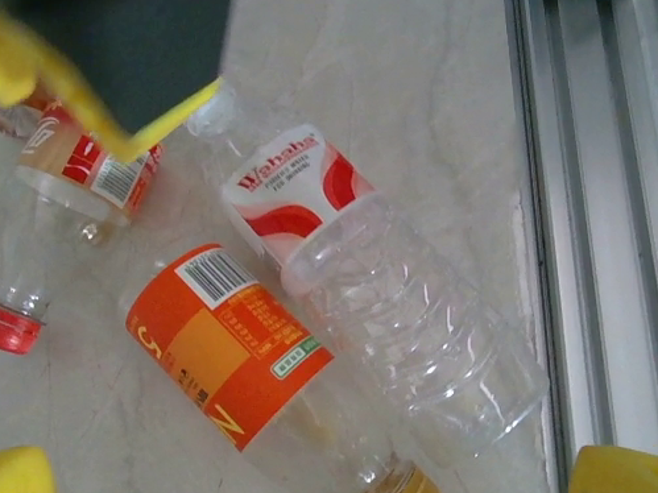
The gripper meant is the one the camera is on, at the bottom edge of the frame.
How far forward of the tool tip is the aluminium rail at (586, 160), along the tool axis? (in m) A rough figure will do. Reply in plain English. The aluminium rail at (586, 160) lies ahead of the gripper tips, along the gripper axis, by 0.20 meters.
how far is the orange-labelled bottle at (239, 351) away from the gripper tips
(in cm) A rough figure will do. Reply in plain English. Straight-line range from the fingertips to the orange-labelled bottle at (239, 351): 12 centimeters.
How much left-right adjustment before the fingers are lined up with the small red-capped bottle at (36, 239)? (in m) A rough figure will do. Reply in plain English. With respect to the gripper tips, the lateral displacement of the small red-capped bottle at (36, 239) is 0.16 meters left.
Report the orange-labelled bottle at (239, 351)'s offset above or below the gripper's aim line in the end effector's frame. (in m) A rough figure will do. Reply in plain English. The gripper's vertical error to the orange-labelled bottle at (239, 351), expressed in its own frame, is 0.04 meters down.
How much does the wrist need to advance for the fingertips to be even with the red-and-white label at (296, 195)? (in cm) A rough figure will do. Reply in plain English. To be level with the red-and-white label at (296, 195), the gripper must still advance 14 centimeters.
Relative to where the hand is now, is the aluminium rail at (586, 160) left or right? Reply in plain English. With respect to the fingers, the aluminium rail at (586, 160) is located on the right.
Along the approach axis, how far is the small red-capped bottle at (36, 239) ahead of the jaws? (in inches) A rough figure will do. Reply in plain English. Looking down the gripper's axis, the fingertips are behind the small red-capped bottle at (36, 239) by 8 inches.
